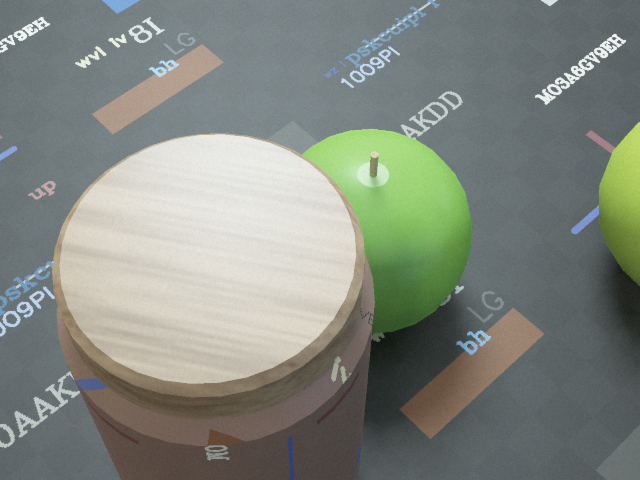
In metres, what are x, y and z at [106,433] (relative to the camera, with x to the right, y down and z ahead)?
(-0.049, 0.045, 0.232)

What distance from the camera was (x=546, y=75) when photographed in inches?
16.92

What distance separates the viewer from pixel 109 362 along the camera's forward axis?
0.20 meters

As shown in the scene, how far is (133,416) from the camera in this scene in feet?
0.70

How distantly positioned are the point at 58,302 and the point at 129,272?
1.6 centimetres

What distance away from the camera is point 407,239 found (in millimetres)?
313

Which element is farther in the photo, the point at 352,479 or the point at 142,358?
the point at 352,479

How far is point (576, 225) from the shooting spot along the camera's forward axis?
38.7 cm

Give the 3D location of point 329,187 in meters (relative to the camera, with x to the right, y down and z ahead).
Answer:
(0.002, -0.012, 0.223)

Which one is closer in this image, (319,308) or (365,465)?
(319,308)

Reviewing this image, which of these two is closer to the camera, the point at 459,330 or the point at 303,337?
the point at 303,337

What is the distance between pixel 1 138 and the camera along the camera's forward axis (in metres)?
0.41

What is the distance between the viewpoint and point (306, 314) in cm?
20.5

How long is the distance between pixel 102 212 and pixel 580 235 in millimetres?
222

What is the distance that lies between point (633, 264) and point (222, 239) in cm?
18.0

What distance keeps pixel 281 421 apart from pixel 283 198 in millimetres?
48

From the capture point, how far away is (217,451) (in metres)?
0.21
